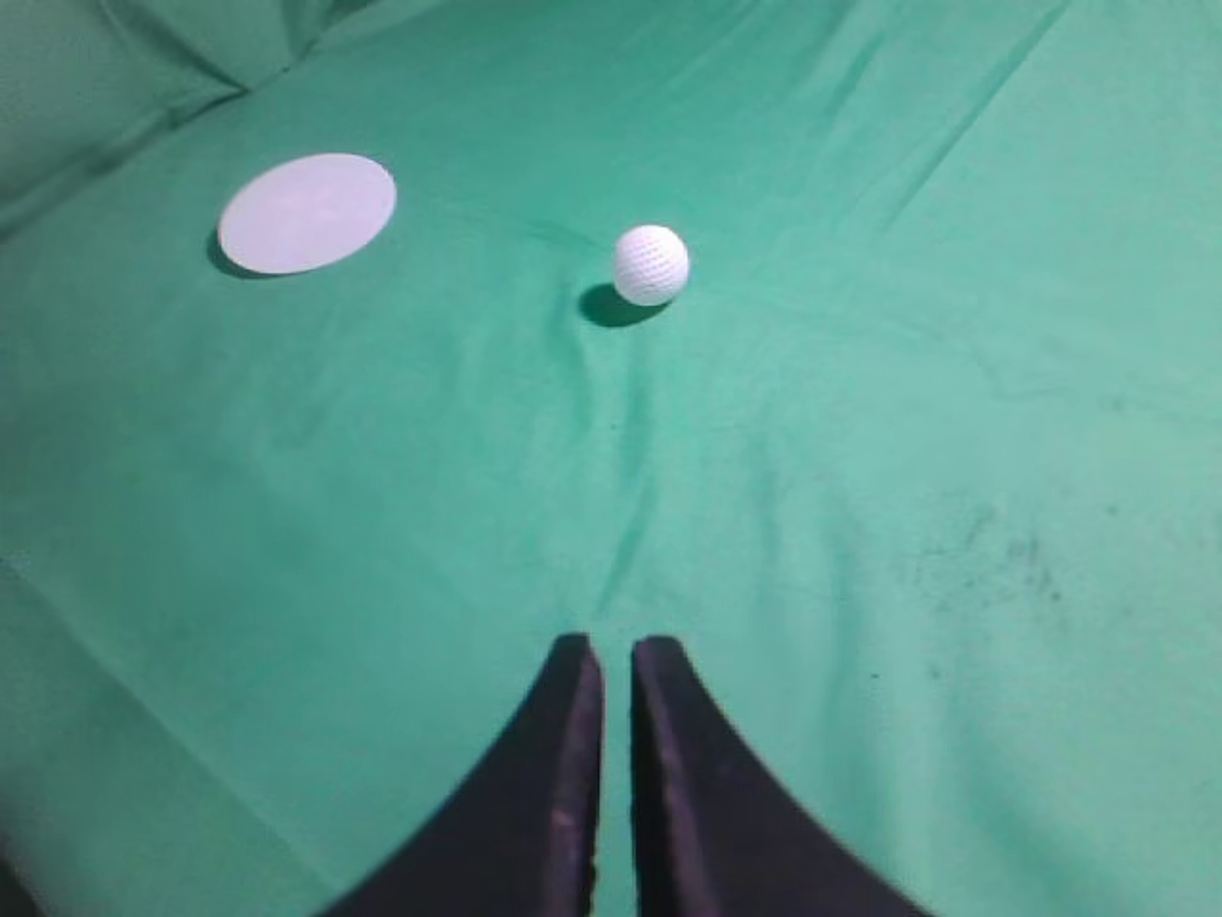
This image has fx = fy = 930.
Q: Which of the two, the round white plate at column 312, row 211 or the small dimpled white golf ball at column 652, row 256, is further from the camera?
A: round white plate
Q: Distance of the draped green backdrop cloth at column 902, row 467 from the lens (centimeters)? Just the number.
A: 39.4
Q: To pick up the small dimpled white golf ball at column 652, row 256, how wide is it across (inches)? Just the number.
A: 1.5
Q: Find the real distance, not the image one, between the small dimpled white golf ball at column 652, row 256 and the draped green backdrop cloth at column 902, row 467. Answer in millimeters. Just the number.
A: 164
